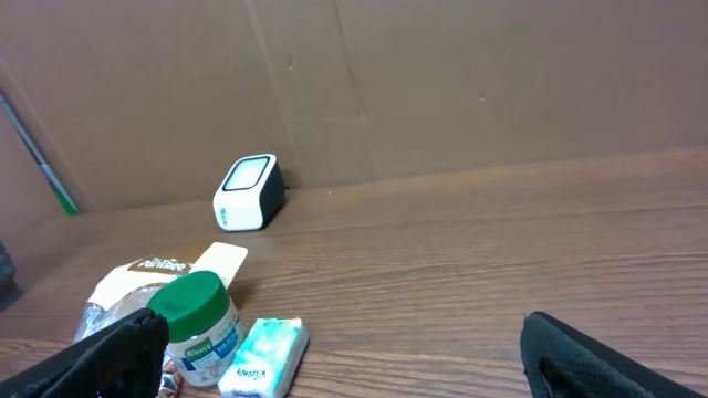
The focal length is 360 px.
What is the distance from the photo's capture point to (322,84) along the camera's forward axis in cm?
60.3

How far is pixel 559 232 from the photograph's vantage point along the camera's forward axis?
1.313 feet

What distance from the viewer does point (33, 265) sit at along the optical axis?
675 millimetres

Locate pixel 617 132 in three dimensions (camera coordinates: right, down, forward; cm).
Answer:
(39.4, -9.7, 52.4)

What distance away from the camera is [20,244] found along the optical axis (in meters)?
0.799

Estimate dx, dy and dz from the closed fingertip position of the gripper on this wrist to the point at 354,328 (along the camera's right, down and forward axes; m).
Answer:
(0.004, 0.092, 0.250)

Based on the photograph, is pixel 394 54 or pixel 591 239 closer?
pixel 591 239

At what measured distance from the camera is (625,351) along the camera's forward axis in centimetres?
26.2

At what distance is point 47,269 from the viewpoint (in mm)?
645

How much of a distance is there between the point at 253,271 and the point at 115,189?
1.960 feet

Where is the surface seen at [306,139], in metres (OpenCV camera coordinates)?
(-0.080, -0.106, 0.660)

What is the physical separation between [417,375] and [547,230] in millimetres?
237

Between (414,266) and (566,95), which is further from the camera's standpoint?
(566,95)

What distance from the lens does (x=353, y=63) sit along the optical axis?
0.573 m

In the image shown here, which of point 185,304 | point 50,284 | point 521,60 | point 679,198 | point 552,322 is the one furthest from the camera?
point 50,284

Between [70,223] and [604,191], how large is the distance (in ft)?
3.550

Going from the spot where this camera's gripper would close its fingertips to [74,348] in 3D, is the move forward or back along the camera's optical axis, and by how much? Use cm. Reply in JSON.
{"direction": "back", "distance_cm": 2.5}

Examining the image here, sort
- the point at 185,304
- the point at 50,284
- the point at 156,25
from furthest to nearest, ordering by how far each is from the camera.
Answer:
1. the point at 156,25
2. the point at 50,284
3. the point at 185,304

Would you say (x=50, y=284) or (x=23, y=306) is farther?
(x=50, y=284)

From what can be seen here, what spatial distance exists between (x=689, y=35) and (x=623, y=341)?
42.9cm

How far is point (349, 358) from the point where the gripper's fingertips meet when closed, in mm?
245

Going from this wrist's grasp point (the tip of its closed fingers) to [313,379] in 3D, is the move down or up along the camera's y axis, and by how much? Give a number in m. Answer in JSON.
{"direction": "down", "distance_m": 0.121}

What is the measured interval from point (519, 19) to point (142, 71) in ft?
2.177

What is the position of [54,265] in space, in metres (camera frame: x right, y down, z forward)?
(-0.544, 0.126, 0.652)

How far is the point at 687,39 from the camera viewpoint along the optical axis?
1.496ft

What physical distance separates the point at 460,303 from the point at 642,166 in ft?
1.165

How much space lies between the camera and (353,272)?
424mm
